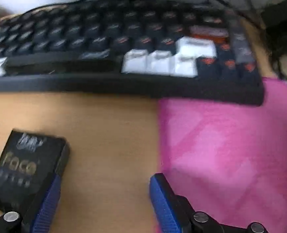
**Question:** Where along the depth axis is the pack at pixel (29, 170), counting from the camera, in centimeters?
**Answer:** 11.4 cm

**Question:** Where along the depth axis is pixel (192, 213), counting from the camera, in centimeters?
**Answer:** 8.1 cm

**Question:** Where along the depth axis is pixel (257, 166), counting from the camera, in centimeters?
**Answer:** 13.3 cm

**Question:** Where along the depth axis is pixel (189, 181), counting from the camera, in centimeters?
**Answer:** 12.9 cm

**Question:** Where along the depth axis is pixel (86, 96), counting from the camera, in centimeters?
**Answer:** 16.7 cm

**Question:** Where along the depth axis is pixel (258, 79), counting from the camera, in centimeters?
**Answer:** 14.5 cm

